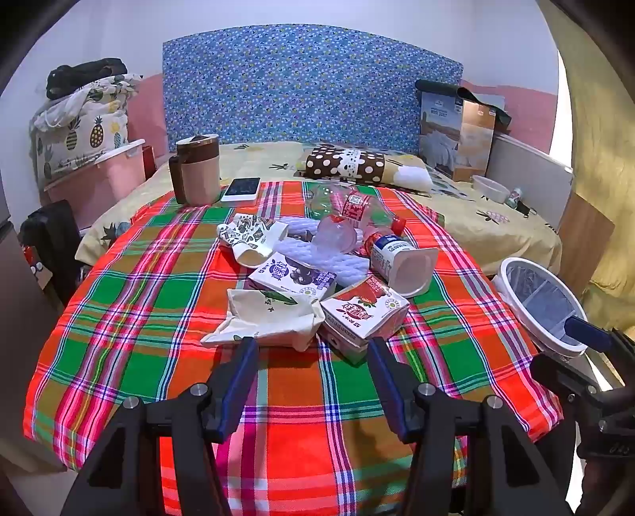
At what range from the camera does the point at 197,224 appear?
363mm

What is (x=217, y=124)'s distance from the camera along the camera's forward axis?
3.823 ft

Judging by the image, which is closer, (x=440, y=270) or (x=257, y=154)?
(x=440, y=270)

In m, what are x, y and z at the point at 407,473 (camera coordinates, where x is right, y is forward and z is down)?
(0.063, 0.119, 0.133)

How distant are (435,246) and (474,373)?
22.6 cm

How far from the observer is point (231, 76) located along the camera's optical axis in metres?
0.988

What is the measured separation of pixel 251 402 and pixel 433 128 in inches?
62.33

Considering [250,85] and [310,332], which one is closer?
[310,332]

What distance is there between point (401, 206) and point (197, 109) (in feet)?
4.516

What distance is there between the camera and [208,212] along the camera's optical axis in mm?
394

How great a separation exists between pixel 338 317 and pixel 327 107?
4.765ft

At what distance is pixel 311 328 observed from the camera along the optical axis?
0.175m

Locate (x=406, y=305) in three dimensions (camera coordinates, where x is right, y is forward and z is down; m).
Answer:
(0.083, 0.213, 0.024)

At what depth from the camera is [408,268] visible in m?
0.250

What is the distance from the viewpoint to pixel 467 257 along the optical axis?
34.0 centimetres

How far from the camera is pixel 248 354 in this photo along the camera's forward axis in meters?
0.101

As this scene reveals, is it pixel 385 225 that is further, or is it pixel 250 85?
pixel 250 85
